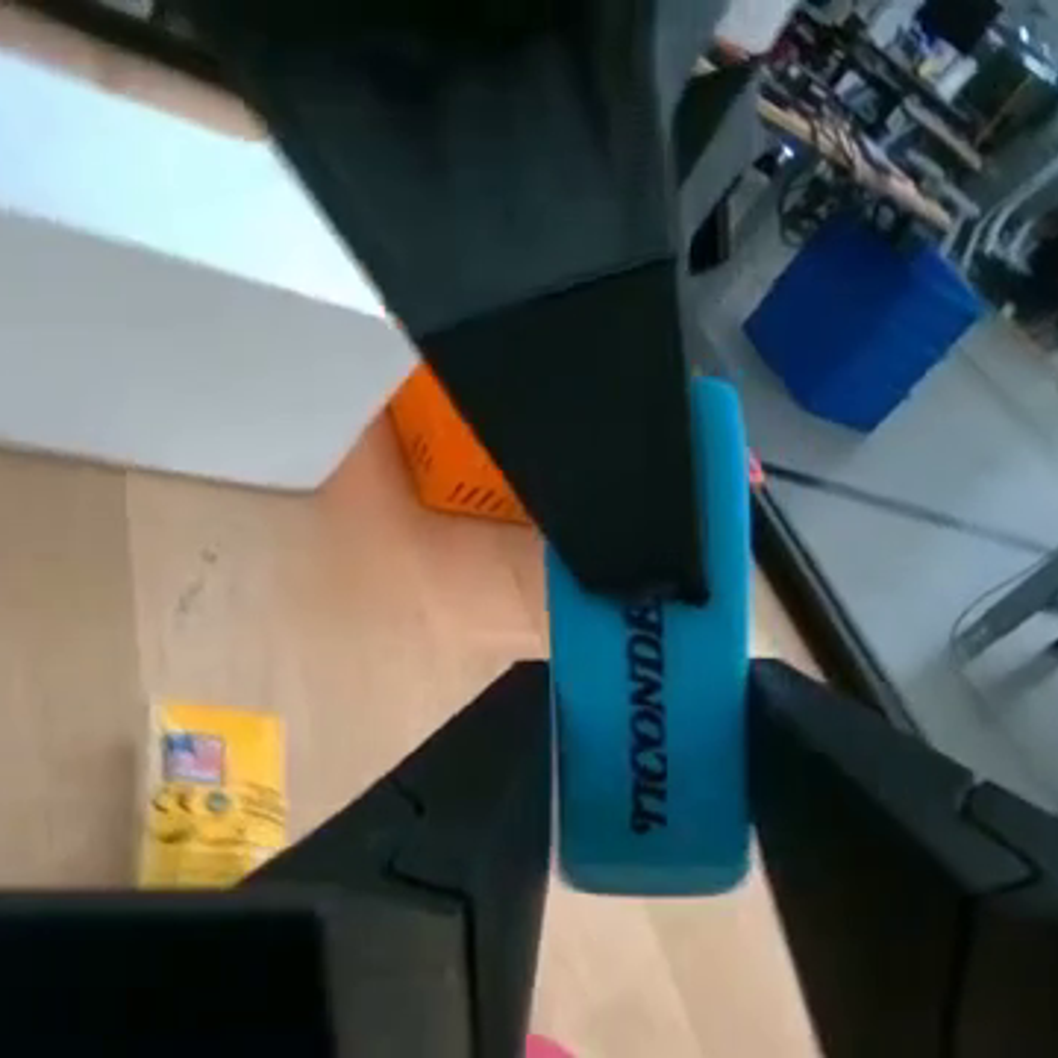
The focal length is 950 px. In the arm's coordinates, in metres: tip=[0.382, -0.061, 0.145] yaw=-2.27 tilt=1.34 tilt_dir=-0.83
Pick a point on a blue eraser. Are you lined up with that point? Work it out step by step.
Blue eraser: at (650, 659)
Going straight down, the gripper lands at: (647, 692)
Error right in the picture: about -0.007 m
Error up in the picture: about -0.007 m, after correcting for the viewing angle (in raw pixels, the point is above the landing spot)
Picture right, in the arm's axes = (cos(yaw), sin(yaw)) = (cos(-2.27), sin(-2.27)) = (-0.644, -0.765)
Picture up, in the arm's axes = (-sin(yaw), cos(yaw)) = (0.765, -0.644)
Move = error right * picture right + error up * picture up = -0.007 * (-0.644, -0.765) + (-0.007) * (0.765, -0.644) = (-0.001, 0.010) m
Target = tip + move = (0.382, -0.061) + (-0.001, 0.010) = (0.381, -0.051) m
Length of the move = sqrt((-0.001)^2 + 0.010^2) = 0.010 m
Lined up (within 0.02 m)? 0.010 < 0.02, so yes
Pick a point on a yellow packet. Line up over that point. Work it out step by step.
Yellow packet: at (218, 759)
Going straight down, the gripper lands at: (647, 692)
Error right in the picture: about -0.033 m
Error up in the picture: about 0.072 m, after correcting for the viewing angle (in raw pixels, the point is below the landing spot)
Picture right, in the arm's axes = (cos(yaw), sin(yaw)) = (cos(-2.27), sin(-2.27)) = (-0.644, -0.765)
Picture up, in the arm's axes = (-sin(yaw), cos(yaw)) = (0.765, -0.644)
Move = error right * picture right + error up * picture up = -0.033 * (-0.644, -0.765) + 0.072 * (0.765, -0.644) = (0.076, -0.021) m
Target = tip + move = (0.382, -0.061) + (0.076, -0.021) = (0.458, -0.082) m
Length of the move = sqrt(0.076^2 + (-0.021)^2) = 0.079 m
Lined up before moving (within 0.02 m)? 0.079 >= 0.02, so no
